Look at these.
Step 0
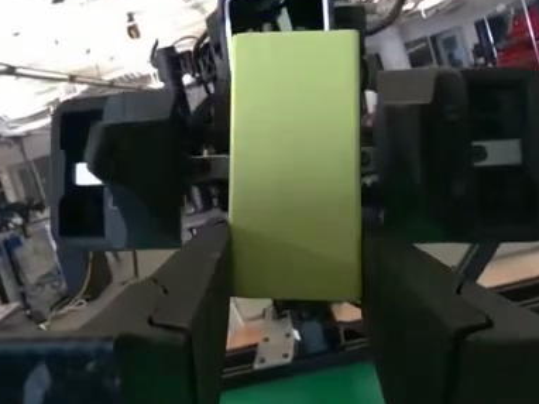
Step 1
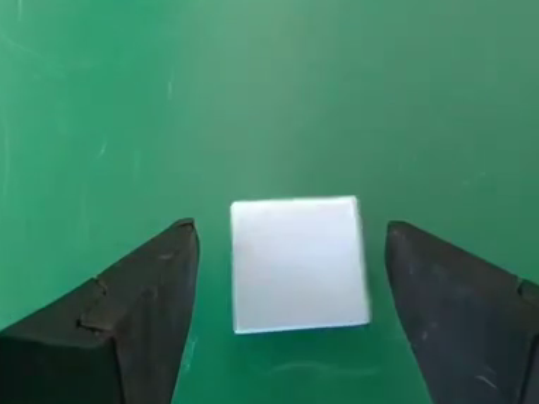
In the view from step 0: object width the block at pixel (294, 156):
3 cm.
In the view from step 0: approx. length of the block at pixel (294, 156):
6 cm.
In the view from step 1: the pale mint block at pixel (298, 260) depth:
11 cm.
